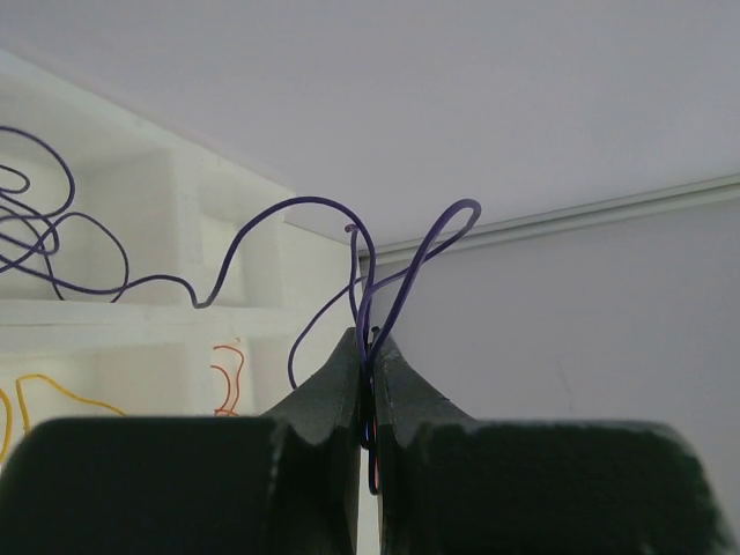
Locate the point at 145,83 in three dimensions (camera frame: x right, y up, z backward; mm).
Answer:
(-126, 111, -247)

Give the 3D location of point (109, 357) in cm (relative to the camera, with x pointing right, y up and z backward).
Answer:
(-16.4, -4.5, -27.9)

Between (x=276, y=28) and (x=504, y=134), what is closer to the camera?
(x=276, y=28)

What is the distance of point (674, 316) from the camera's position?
63.4 centimetres

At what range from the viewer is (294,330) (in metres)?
0.378

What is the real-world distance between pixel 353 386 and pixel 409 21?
0.208 metres

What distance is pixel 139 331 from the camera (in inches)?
9.44

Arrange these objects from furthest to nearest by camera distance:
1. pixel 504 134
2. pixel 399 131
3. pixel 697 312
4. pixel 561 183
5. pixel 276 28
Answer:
pixel 697 312 → pixel 561 183 → pixel 504 134 → pixel 399 131 → pixel 276 28

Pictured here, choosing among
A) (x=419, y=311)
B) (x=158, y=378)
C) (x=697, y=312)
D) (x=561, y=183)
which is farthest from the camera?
(x=419, y=311)

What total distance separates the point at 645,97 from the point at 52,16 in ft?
1.271

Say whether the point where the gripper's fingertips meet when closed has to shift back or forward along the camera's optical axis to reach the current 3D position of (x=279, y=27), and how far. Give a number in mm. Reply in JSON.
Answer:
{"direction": "forward", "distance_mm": 71}

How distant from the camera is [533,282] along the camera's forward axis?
0.707 metres

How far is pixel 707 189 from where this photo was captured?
61.6cm

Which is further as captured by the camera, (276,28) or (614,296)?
(614,296)

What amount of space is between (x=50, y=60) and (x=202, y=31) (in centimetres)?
7.6

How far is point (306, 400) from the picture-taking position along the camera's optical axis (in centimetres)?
8.6

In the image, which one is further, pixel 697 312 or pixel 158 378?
pixel 697 312

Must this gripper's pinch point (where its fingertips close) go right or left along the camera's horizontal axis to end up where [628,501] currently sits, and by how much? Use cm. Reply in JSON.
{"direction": "right", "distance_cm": 1.9}

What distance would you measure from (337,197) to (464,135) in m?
0.156

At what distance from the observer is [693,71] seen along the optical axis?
0.321m

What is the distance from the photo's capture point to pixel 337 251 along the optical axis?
0.666 metres

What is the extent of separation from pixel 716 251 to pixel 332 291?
21.02 inches

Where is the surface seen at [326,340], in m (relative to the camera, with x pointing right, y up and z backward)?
(-0.060, -0.073, -0.594)

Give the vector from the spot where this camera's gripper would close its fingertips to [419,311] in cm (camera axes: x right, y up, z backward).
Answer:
(8.0, -2.8, -61.9)

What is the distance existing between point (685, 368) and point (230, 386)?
60.3cm

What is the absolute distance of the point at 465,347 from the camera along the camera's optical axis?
2.422 ft

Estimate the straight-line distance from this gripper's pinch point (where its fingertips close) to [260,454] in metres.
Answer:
0.118
